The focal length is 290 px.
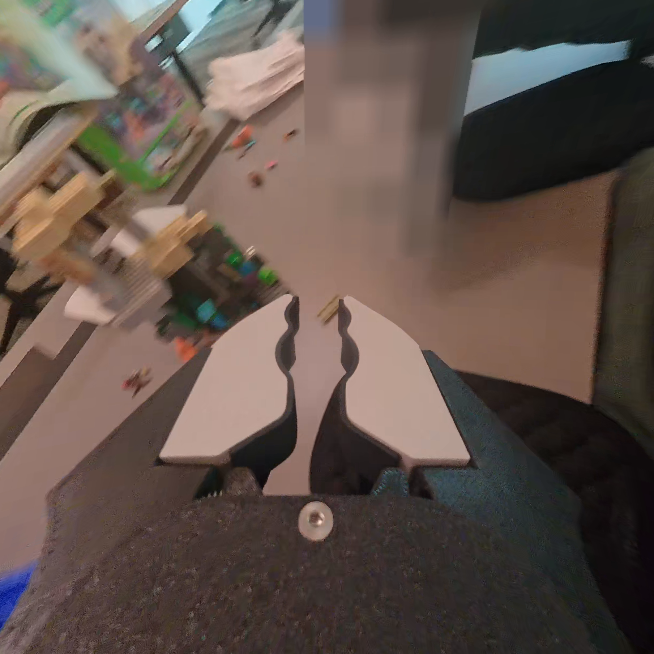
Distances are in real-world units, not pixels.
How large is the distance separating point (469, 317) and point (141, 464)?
23.3 cm

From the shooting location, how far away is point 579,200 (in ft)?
0.800

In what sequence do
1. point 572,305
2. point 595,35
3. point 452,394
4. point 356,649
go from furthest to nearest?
1. point 595,35
2. point 572,305
3. point 452,394
4. point 356,649

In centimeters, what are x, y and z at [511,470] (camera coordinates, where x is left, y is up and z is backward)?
(-3.9, -3.0, -6.3)

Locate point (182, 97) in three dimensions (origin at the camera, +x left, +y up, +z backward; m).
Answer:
(0.291, 0.463, -0.566)

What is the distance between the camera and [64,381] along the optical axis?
39.3 centimetres

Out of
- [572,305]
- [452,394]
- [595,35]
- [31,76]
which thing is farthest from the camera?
[31,76]

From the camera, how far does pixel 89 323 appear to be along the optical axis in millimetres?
438

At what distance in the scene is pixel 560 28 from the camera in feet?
0.765

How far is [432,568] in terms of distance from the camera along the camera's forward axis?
0.045m

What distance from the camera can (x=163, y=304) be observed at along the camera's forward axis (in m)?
0.257

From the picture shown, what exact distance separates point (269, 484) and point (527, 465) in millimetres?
212

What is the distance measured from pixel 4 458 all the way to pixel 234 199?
0.461 m

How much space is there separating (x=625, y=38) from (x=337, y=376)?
1.231 feet

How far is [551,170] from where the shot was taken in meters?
0.249

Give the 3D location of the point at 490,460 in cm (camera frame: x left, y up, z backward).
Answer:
(-3.5, -2.9, -6.5)

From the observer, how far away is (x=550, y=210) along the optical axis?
0.249 m

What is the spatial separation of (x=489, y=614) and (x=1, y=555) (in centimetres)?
47.8

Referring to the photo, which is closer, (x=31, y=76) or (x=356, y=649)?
(x=356, y=649)

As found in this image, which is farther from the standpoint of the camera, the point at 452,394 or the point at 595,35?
the point at 595,35

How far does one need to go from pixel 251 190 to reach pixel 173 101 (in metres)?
0.316

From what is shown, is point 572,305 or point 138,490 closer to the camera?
point 138,490

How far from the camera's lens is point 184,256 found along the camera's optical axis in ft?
0.863
